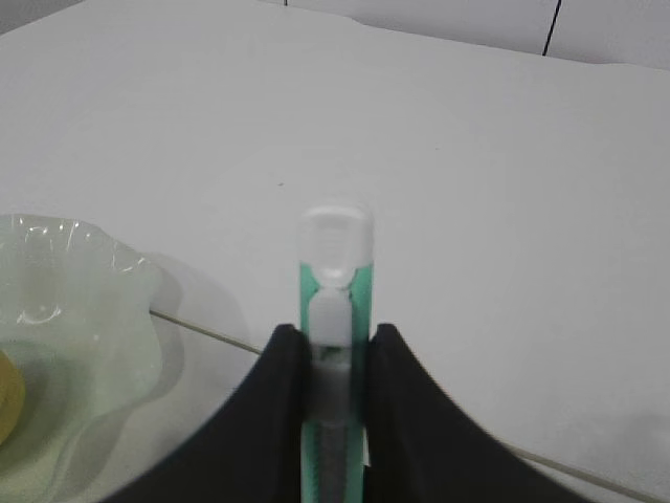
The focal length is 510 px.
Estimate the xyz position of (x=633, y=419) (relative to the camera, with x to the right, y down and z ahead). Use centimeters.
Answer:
(17.2, 10.9, 30.0)

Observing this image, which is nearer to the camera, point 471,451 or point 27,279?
point 471,451

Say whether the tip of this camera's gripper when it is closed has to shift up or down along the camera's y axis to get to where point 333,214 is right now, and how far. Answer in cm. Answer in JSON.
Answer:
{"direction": "up", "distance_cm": 2.9}

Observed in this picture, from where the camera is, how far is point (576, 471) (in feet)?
0.909

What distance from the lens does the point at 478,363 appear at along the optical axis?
1.078 ft

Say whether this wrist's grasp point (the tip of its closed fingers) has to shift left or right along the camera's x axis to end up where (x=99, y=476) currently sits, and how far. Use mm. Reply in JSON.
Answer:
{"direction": "left", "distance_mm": 123}

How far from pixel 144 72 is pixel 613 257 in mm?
552

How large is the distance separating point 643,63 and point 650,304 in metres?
0.446

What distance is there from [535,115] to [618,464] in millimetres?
392

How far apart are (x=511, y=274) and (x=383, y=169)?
0.163 m

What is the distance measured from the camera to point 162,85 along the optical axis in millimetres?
614

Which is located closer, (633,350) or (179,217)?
(633,350)

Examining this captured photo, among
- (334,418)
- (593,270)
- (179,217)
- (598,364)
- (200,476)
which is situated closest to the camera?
(200,476)

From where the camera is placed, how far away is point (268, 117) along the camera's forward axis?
562 mm

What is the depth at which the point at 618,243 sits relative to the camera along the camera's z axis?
41.4 centimetres

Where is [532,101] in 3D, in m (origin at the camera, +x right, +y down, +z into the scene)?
(0.226, -0.150, 0.596)

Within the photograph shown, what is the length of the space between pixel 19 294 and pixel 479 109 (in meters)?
0.476

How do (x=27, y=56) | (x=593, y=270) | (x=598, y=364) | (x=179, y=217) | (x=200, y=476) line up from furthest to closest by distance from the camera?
1. (x=27, y=56)
2. (x=179, y=217)
3. (x=593, y=270)
4. (x=598, y=364)
5. (x=200, y=476)

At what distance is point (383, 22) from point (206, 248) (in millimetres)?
527

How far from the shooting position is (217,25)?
0.761 meters

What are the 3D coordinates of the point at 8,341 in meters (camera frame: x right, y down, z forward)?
(-0.210, 0.070, 0.331)

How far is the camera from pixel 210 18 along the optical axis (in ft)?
2.569

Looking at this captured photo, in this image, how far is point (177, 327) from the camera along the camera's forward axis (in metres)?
0.347

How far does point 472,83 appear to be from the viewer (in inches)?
24.81

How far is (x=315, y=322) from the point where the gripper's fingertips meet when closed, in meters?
0.019

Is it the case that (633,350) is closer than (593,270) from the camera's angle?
Yes

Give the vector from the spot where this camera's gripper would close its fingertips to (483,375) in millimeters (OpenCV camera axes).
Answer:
(92, 64, 200)
